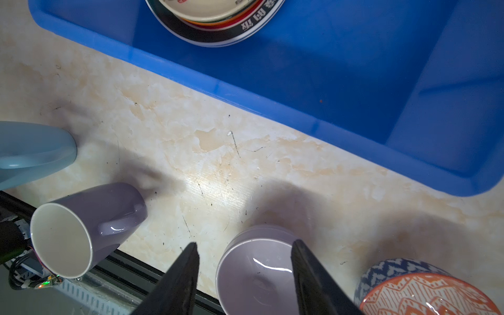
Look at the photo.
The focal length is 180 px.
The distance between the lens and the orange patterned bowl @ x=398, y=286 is 0.207 meters.
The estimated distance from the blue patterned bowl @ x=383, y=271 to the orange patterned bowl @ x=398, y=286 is 0.065 meters.
